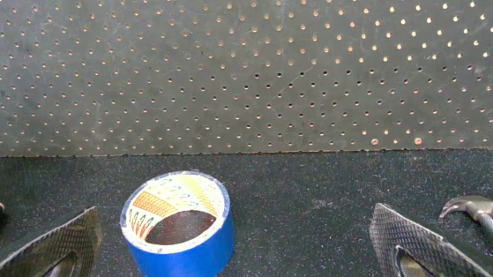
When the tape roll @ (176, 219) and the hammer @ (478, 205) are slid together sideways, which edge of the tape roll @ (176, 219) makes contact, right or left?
right
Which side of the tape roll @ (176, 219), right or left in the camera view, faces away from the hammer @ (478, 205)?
left
